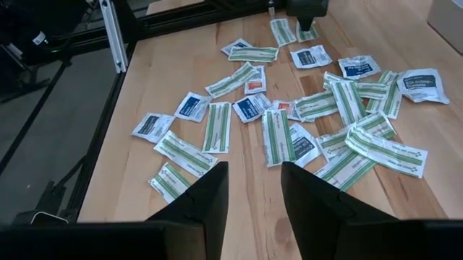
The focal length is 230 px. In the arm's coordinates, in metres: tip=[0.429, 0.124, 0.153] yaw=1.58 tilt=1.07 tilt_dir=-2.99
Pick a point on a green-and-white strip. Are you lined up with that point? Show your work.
Green-and-white strip: at (401, 157)
Where the gripper would land if lowered straight down: (285, 248)
Gap right in the picture ≈ 0.137 m
Gap up in the picture ≈ 0.084 m
Picture right, in the arm's axes = (cos(yaw), sin(yaw)) = (cos(1.58), sin(1.58)) = (-0.009, 1.000)
Picture up, in the arm's axes = (-sin(yaw), cos(yaw)) = (-1.000, -0.009)
Move = gap right · picture right + gap up · picture up = 0.137 · (-0.009, 1.000) + 0.084 · (-1.000, -0.009) = (-0.085, 0.136) m
New position = tip + move = (0.429, 0.124) + (-0.085, 0.136) = (0.344, 0.260) m
Distance to move = √((-0.085)² + 0.136²) = 0.160 m
Lined up (within 0.02 m)? 0.160 ≥ 0.02, so no
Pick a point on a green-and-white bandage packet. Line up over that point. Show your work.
Green-and-white bandage packet: at (195, 161)
Where the gripper would land if lowered straight down: (285, 248)
Gap right in the picture ≈ -0.102 m
Gap up in the picture ≈ 0.106 m
Picture right, in the arm's axes = (cos(yaw), sin(yaw)) = (cos(1.58), sin(1.58)) = (-0.009, 1.000)
Picture up, in the arm's axes = (-sin(yaw), cos(yaw)) = (-1.000, -0.009)
Move = gap right · picture right + gap up · picture up = -0.102 · (-0.009, 1.000) + 0.106 · (-1.000, -0.009) = (-0.105, -0.103) m
New position = tip + move = (0.429, 0.124) + (-0.105, -0.103) = (0.324, 0.021) m
Distance to move = √((-0.105)² + (-0.103)²) = 0.147 m
Already lined up (within 0.02 m)? 0.147 ≥ 0.02, so no
